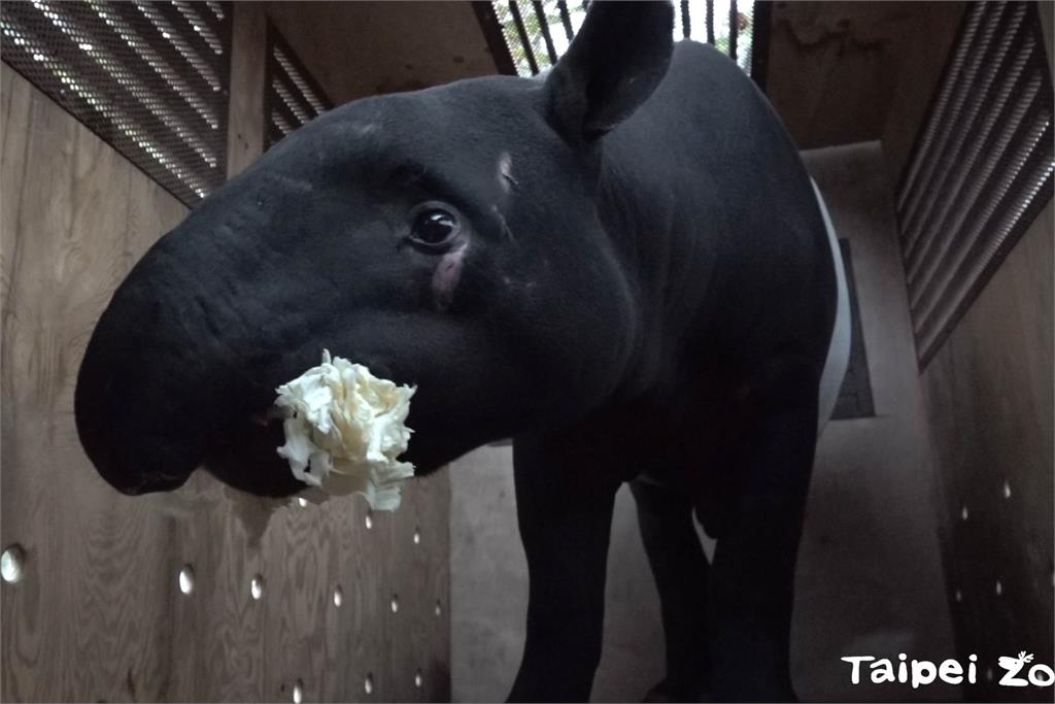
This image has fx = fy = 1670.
Would the shredded cabbage in mouth make it through a 0.21 meters-wide passage? Answer yes or no.
yes
Please report the distance between the lens and the shredded cabbage in mouth. I need it in m. Just the number.
1.32
